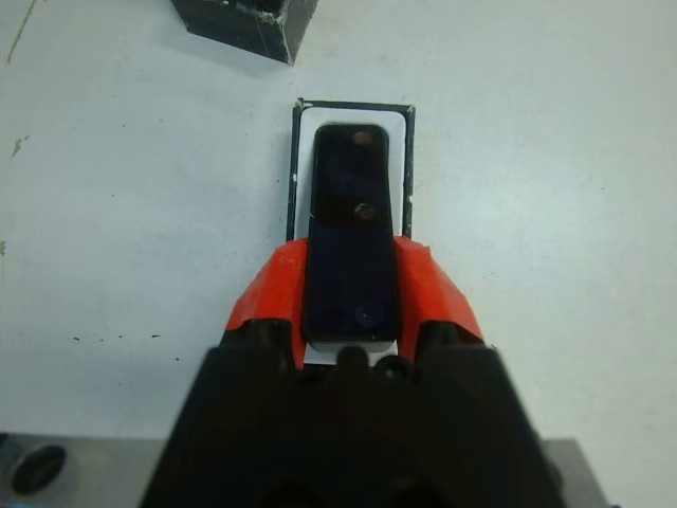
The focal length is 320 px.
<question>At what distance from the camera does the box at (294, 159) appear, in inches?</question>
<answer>4.9</answer>
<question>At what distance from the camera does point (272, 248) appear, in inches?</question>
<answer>5.6</answer>
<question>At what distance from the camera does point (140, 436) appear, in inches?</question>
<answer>5.5</answer>
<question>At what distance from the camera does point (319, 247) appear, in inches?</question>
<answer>4.1</answer>
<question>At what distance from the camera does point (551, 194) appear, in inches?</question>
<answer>5.7</answer>
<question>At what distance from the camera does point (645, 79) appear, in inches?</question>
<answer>5.8</answer>
